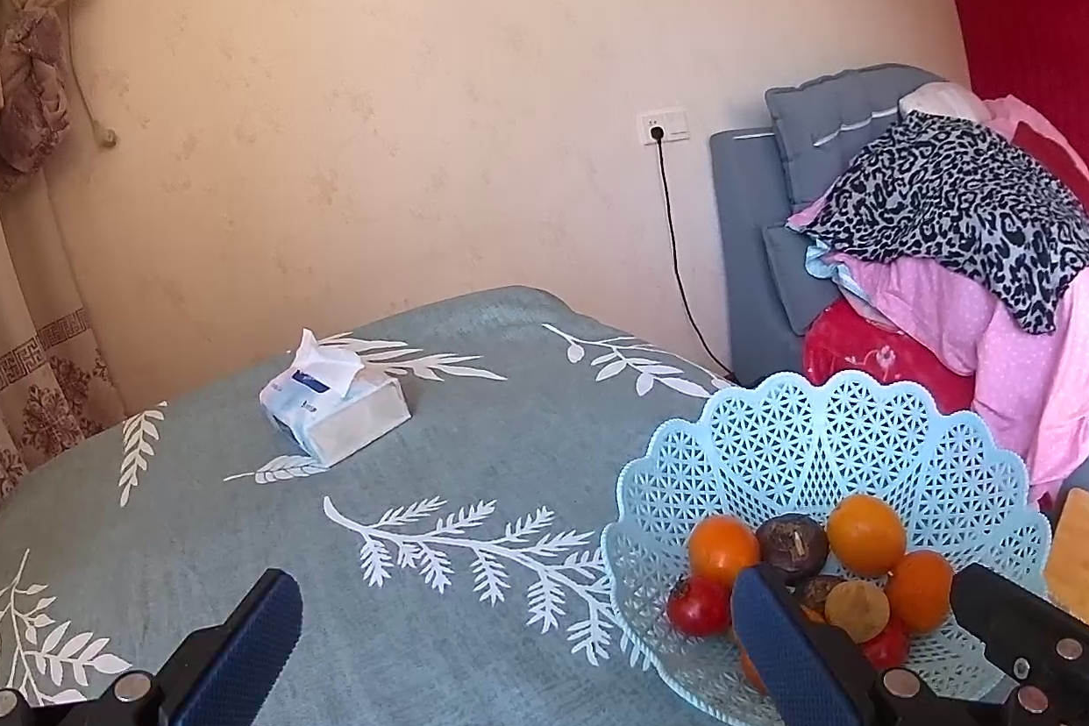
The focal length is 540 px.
Is the width of the tissue pack at x=329, y=398 above 10 cm?
a) No
b) Yes
Answer: a
how far between the leopard-print cloth at x=938, y=188 and the tissue pack at x=329, y=398
a) 296 cm
b) 70 cm
c) 610 cm
d) 144 cm
Answer: d
What's the length of the vector from the outlet at x=675, y=121 to the basket at x=782, y=445?
a) 94 cm
b) 63 cm
c) 139 cm
Answer: c
